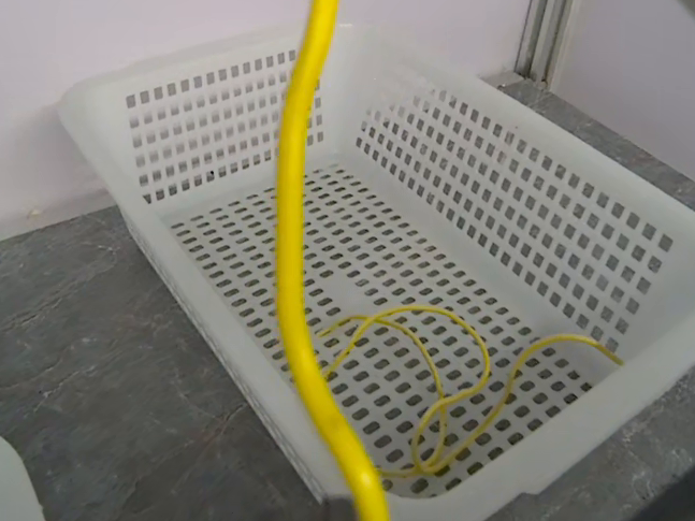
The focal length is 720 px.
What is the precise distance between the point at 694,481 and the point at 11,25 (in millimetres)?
475

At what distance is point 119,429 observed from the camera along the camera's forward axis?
405 mm

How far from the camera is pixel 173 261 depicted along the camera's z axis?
1.137 feet

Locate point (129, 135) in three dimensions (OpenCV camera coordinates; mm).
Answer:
(-150, -81, 481)

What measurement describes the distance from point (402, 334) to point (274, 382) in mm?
174

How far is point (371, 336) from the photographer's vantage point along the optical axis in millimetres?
462

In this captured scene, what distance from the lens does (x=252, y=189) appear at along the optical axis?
0.553 metres

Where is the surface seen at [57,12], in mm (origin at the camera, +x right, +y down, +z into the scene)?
(-202, -161, 471)

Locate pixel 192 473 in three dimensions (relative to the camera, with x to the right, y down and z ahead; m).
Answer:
(-0.082, 0.100, 0.393)

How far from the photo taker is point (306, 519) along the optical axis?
0.086 meters

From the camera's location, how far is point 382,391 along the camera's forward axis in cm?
43.2

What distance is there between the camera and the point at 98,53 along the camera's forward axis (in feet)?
1.661

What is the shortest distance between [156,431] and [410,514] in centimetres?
18.5

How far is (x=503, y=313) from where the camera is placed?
0.494m

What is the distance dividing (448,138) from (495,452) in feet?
0.673

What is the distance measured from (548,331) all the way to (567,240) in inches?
2.20

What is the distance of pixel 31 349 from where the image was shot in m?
0.435
